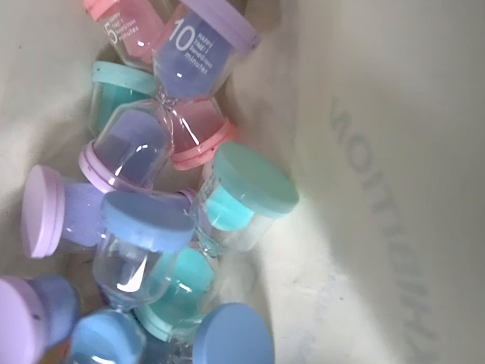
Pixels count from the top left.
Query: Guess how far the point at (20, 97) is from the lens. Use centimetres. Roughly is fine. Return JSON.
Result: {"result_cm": 15}
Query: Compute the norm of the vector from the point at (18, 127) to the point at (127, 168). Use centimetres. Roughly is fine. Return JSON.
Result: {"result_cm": 6}
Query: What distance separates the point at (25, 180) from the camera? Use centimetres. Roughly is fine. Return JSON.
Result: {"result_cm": 16}
